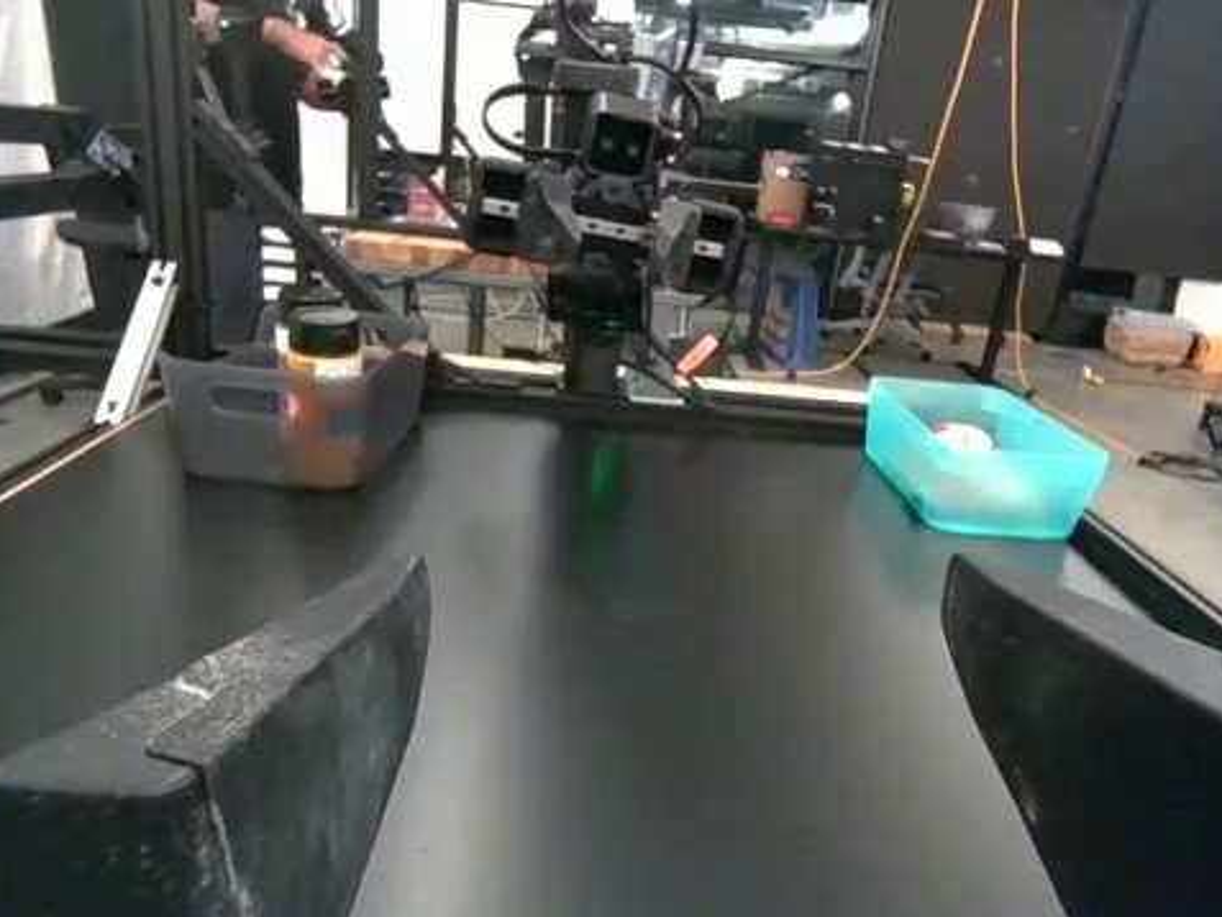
Does the right side of the frame lie nearer to the amber jar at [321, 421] than the left side does?
=> no
Taking max over x of the image's centre point and the amber jar, which would be picked, the object or the centre?
=> the centre
If you stood opposite the camera facing the lens, which side is the teal bin at [1010, 490] on, right or left?
=> left
Which half of the photo should I crop off to remove the teal bin at [1010, 490], left or right?
=> right
